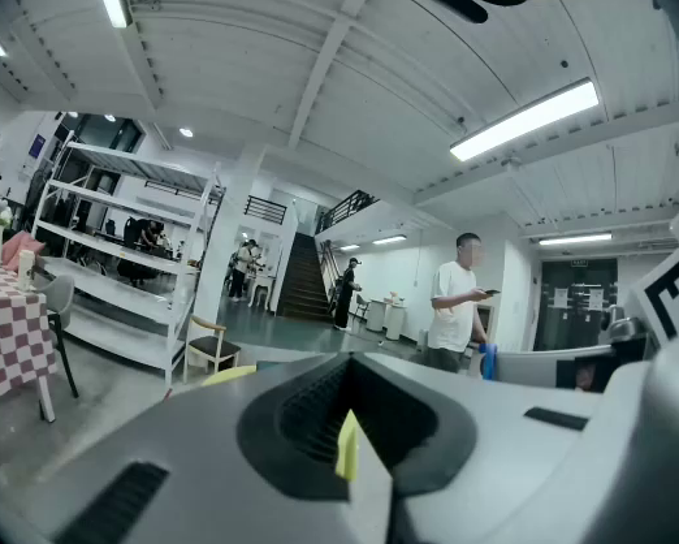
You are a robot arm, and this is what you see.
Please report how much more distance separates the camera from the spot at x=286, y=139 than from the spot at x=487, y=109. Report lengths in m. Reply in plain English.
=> I'd say 0.99 metres.
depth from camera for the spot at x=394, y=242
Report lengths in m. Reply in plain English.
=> It's about 5.03 metres away.
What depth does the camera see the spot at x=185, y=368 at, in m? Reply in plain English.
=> The depth is 1.40 metres.
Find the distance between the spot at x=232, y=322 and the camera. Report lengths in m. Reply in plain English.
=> It's 2.67 metres away.
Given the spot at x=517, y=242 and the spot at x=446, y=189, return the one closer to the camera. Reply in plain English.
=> The spot at x=446, y=189 is closest.
